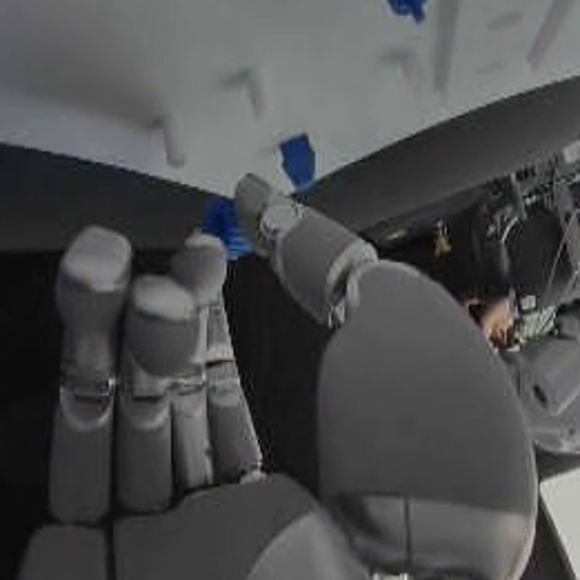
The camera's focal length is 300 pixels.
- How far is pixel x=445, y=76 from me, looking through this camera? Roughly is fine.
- about 0.14 metres
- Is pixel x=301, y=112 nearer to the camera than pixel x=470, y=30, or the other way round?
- pixel x=470, y=30
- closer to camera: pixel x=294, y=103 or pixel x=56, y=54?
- pixel x=56, y=54
